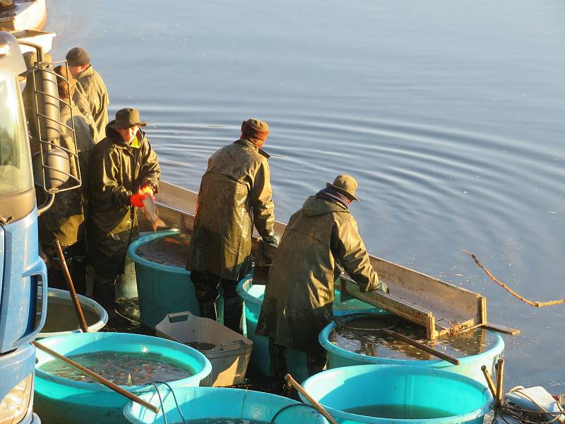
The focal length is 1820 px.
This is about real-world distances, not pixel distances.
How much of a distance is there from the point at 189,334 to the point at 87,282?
10.7 feet

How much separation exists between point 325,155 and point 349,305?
17.2m

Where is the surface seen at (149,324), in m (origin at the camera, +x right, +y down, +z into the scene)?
(-1.32, 1.11, 18.03)

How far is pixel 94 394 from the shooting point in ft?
39.1

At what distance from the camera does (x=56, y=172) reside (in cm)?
1127

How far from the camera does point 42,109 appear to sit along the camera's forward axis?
434 inches

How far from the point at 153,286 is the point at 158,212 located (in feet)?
7.95

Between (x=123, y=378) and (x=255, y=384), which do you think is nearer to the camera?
(x=123, y=378)

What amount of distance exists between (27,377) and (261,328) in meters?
4.41

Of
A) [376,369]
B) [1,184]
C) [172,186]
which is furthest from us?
[172,186]

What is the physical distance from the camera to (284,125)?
37219 mm

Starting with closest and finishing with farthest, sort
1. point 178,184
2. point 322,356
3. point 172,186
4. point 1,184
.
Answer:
point 1,184 → point 322,356 → point 172,186 → point 178,184

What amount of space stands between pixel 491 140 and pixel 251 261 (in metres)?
18.3

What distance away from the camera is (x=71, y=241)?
17828 millimetres

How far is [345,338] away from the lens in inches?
562

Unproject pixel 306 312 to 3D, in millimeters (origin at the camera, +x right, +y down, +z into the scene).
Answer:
(192, 818, 14812)

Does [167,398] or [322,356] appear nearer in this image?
[167,398]

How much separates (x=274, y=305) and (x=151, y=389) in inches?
139

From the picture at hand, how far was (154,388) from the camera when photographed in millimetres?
11586

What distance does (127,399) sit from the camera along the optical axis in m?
11.8

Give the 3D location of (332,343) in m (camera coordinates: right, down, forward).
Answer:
(0.38, 1.01, 14.05)

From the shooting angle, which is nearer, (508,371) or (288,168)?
(508,371)

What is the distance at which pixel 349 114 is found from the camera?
3881 centimetres
